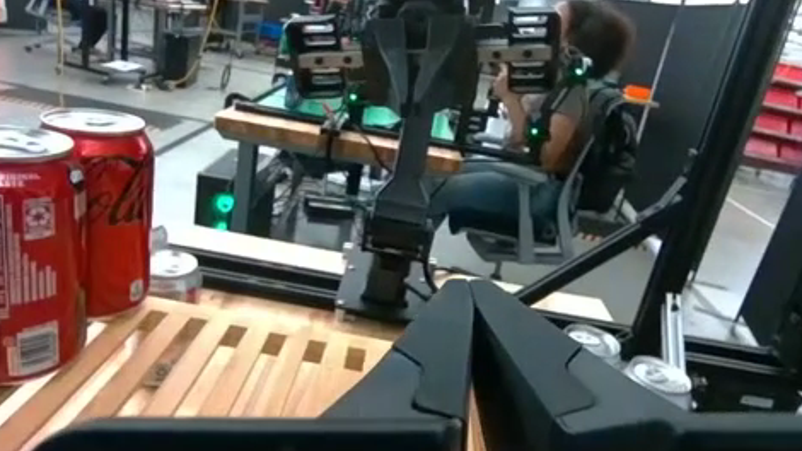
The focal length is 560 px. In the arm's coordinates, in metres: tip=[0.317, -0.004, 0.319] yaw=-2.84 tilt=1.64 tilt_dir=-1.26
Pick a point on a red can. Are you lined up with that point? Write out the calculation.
Red can: at (14, 171)
Spot straight below the gripper: below the image
Gap right in the image ≈ -0.193 m
Gap up in the image ≈ 0.144 m
Image right, in the arm's axes = (cos(yaw), sin(yaw)) = (cos(-2.84), sin(-2.84)) = (-0.955, -0.297)
Image up, in the arm's axes = (-sin(yaw), cos(yaw)) = (0.297, -0.955)
Move = gap right · image right + gap up · image up = -0.193 · (-0.955, -0.297) + 0.144 · (0.297, -0.955) = (0.227, -0.080) m
Goal = tip + move = (0.317, -0.004) + (0.227, -0.080) = (0.544, -0.084) m
Length of the move = √(0.227² + (-0.080)²) = 0.241 m
Lined up (within 0.02 m)? 0.241 ≥ 0.02, so no
